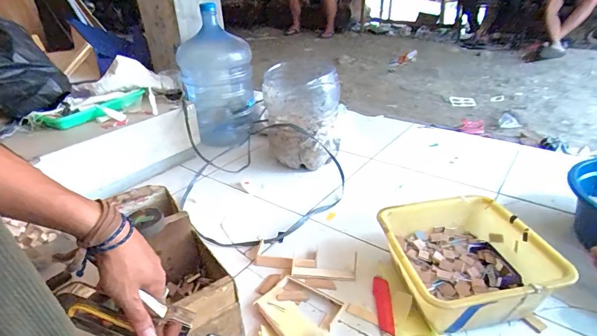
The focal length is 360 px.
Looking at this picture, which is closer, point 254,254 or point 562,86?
point 254,254

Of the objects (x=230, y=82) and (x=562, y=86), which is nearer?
(x=230, y=82)

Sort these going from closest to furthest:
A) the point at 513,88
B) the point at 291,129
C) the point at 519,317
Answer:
the point at 519,317, the point at 291,129, the point at 513,88

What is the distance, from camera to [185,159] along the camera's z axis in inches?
48.80

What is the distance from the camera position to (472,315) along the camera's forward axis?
1.980 ft

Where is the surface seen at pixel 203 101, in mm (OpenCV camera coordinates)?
(-351, -243, 1326)

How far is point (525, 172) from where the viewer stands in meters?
1.037

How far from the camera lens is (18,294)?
281mm

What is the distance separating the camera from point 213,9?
121.2cm

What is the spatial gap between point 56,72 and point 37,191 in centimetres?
89.4

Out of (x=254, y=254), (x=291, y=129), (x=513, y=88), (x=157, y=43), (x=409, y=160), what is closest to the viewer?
(x=254, y=254)

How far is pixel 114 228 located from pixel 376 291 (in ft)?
1.711

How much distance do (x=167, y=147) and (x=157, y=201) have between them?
1.388 ft

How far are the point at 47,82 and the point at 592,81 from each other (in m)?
2.629

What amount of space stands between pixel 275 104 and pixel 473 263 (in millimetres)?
735

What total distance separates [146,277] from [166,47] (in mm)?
1200

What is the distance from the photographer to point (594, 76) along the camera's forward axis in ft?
6.780

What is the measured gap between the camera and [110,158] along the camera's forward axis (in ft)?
3.627

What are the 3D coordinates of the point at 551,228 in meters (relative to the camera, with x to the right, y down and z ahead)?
(0.633, 0.151, 0.899)

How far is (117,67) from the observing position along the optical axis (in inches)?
43.68

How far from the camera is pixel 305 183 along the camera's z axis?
111.5 centimetres

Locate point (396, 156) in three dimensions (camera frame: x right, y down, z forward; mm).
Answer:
(350, -41, 1288)

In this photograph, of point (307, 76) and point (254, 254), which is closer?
point (254, 254)
